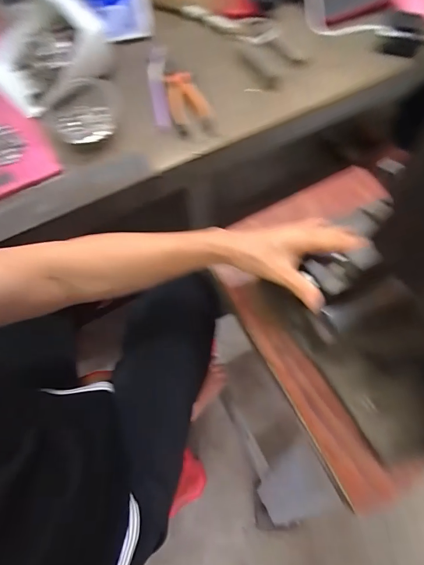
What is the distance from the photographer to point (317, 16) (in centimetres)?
60.8

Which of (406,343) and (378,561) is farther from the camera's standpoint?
(378,561)

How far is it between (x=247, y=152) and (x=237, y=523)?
0.958 m

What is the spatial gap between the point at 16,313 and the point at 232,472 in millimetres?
827

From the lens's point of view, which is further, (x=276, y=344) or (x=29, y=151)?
(x=29, y=151)

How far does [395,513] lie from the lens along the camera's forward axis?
0.948 m

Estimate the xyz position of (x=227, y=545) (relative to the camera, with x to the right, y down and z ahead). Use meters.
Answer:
(0.042, 0.714, 0.943)

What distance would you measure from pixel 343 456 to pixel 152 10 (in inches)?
31.70

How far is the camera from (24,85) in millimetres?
554

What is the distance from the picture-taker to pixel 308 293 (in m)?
0.366

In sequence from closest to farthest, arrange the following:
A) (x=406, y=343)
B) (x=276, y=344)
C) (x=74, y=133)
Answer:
(x=406, y=343)
(x=276, y=344)
(x=74, y=133)

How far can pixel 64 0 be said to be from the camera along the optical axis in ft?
1.727

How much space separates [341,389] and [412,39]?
23.33 inches

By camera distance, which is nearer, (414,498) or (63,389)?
(63,389)

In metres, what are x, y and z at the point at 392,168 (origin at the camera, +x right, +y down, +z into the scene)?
(0.164, -0.104, 0.317)

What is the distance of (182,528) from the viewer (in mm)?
938

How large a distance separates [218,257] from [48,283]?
7.47 inches

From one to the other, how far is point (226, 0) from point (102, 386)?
2.570 feet

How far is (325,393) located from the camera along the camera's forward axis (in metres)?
0.437

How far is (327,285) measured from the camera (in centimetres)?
37.4

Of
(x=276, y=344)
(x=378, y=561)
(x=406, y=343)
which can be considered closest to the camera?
(x=406, y=343)

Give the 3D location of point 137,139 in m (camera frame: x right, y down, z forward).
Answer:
(-0.114, -0.218, 0.530)

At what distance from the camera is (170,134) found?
540 mm
